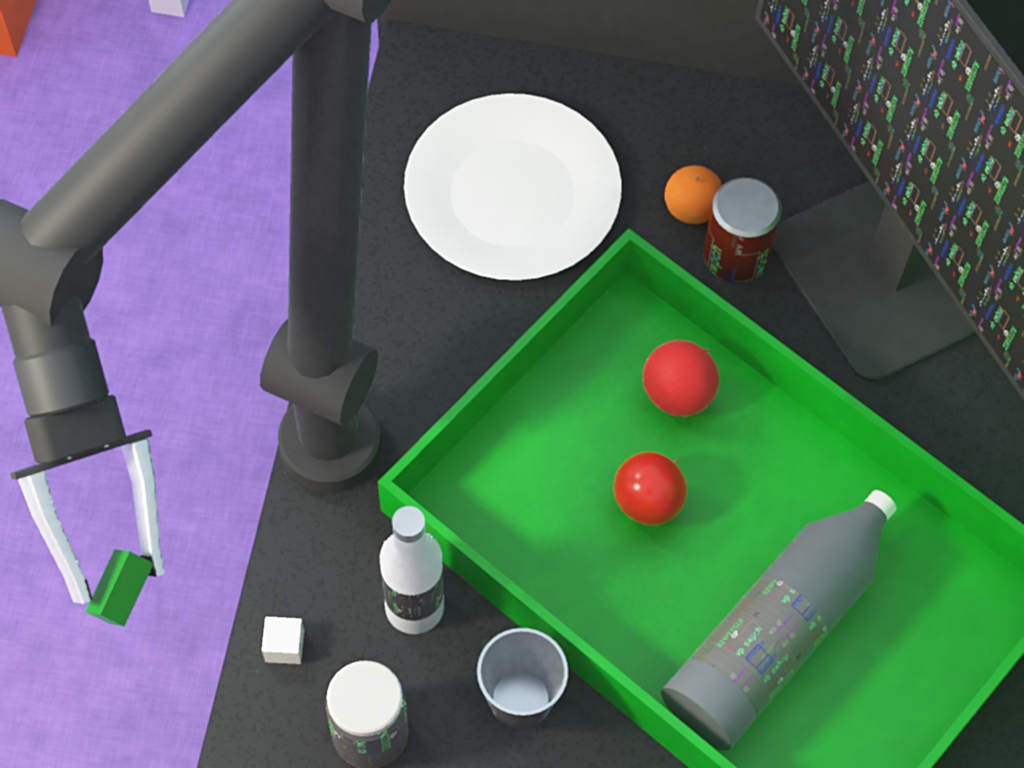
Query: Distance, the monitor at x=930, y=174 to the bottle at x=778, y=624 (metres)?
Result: It comes to 0.47 m.
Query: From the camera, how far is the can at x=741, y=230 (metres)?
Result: It's roughly 2.22 m from the lens.
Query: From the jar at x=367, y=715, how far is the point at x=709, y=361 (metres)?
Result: I'd say 0.53 m.
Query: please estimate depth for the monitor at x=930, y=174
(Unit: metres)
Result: 2.08 m from the camera.
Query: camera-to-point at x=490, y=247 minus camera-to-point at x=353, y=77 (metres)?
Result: About 0.64 m further away.
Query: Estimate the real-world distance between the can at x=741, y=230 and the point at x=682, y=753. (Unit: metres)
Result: Best guess: 0.56 m.
